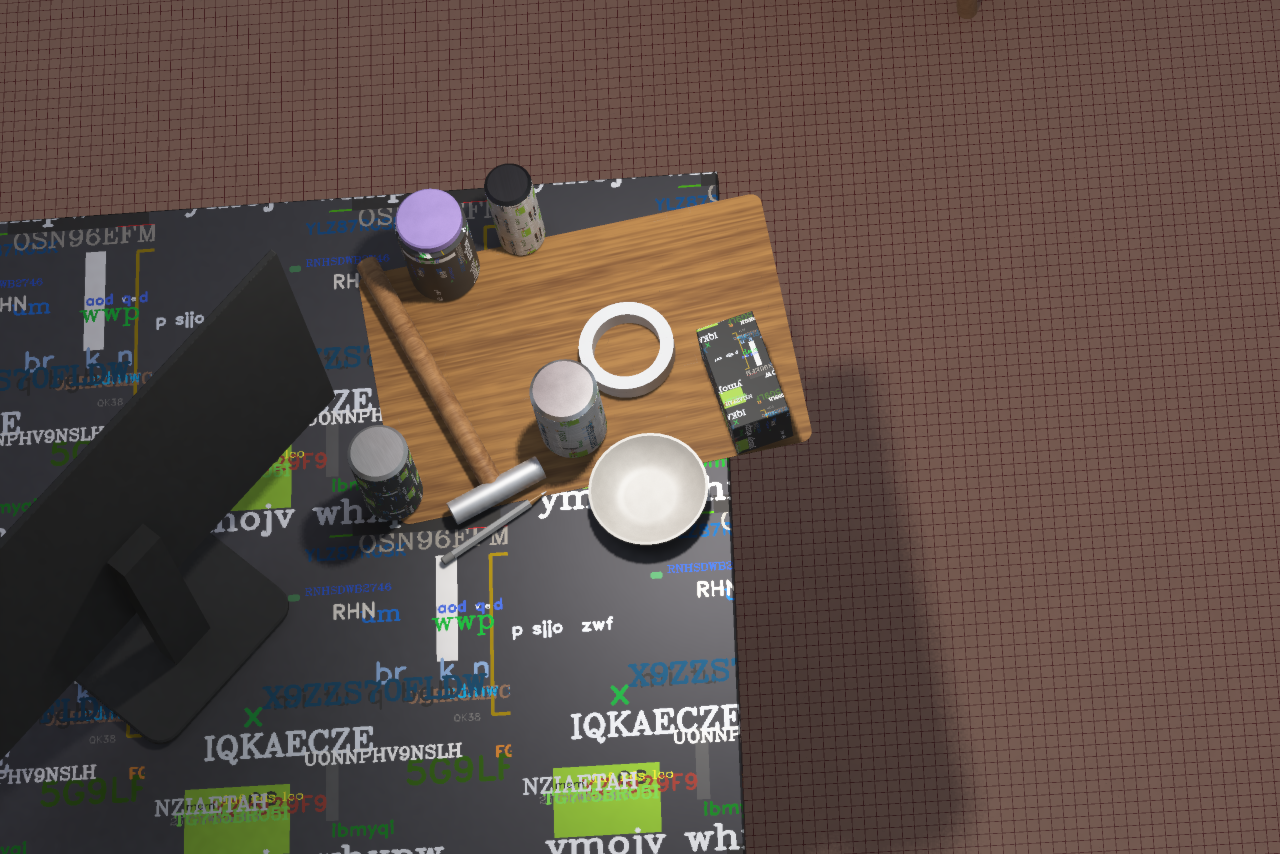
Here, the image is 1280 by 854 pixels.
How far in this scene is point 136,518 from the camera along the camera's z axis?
4275 mm

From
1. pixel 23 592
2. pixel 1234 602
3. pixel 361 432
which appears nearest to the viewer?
pixel 23 592

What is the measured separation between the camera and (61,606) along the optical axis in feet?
13.970

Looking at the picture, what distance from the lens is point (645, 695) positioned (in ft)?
14.636

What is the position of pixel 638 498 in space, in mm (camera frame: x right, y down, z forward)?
(-2, 78, 4546)

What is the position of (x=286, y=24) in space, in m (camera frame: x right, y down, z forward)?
(-0.489, -0.557, 5.744)

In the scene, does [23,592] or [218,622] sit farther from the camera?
[218,622]

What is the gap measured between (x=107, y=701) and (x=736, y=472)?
1.173 meters

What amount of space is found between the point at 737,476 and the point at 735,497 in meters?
0.030

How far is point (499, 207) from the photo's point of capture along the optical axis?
456.8 centimetres

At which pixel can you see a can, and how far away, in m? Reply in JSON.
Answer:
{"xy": [514, 209], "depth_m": 4.570}

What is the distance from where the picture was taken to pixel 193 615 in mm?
4472

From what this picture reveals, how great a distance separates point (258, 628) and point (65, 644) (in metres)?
0.273

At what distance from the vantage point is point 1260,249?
5.467 m

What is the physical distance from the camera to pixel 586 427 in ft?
14.801

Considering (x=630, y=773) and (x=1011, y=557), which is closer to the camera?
(x=630, y=773)

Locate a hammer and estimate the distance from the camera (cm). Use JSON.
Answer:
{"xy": [448, 407], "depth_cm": 458.8}

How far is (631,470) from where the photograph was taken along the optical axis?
455.9 cm

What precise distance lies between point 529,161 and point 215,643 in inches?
50.80
